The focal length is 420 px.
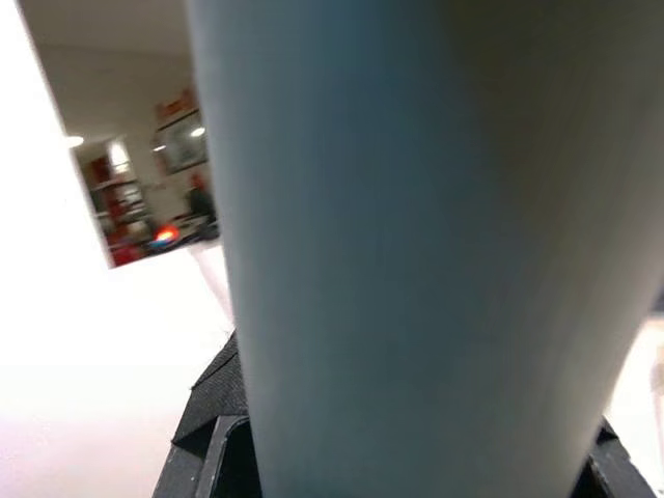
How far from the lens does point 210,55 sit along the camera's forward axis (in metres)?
0.053

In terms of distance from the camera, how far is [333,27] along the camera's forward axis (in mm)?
46

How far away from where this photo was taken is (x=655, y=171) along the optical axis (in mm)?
49

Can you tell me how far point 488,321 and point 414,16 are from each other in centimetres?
3.6

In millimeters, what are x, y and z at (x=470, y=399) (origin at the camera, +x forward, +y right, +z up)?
(54, 18, -20)

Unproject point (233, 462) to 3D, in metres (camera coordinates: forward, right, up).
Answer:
(0.067, -0.016, -0.035)

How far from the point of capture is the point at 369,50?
0.046m

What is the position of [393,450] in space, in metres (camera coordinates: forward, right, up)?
(0.058, 0.009, -0.028)

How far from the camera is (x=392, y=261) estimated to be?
49 millimetres

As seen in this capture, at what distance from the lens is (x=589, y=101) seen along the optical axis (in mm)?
46

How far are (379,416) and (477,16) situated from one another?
0.050m

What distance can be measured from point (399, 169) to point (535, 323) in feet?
0.084

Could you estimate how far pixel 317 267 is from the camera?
0.052 m

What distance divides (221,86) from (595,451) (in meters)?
0.078

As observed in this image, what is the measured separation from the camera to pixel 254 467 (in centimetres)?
7.0

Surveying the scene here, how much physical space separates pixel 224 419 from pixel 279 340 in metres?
0.023

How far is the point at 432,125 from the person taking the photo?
0.046 metres

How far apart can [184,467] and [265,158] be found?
0.051 metres
